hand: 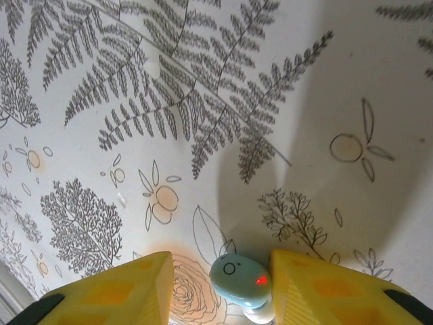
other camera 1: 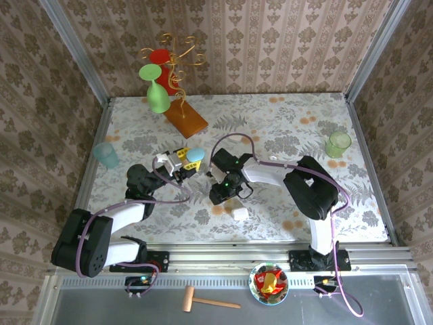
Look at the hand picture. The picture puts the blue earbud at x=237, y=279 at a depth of 9.0 cm.
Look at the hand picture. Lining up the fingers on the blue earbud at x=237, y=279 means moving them 0.5 cm right and 0.2 cm down.
